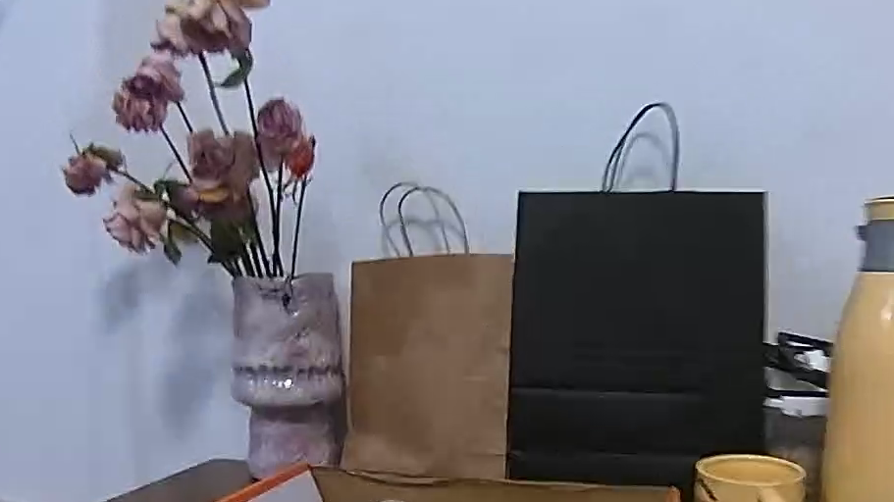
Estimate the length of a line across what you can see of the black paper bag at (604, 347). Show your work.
Physical size ≈ 25.5 cm
Opposite edges: (509, 343), (765, 354)
Size in pixels = sqrt((765 - 509)^2 + (354 - 343)^2) = 256 px
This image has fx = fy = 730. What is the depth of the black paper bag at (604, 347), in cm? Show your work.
Depth = focal length * physical size / size in pixels = 730 * 25.5 / 256 = 72.7 cm
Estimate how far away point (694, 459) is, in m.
0.707
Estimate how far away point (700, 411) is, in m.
0.703
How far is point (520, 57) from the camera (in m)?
0.819
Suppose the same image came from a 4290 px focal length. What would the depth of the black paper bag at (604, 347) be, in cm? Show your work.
Depth = focal length * physical size / size in pixels = 4290 * 25.5 / 256 = 427.3 cm
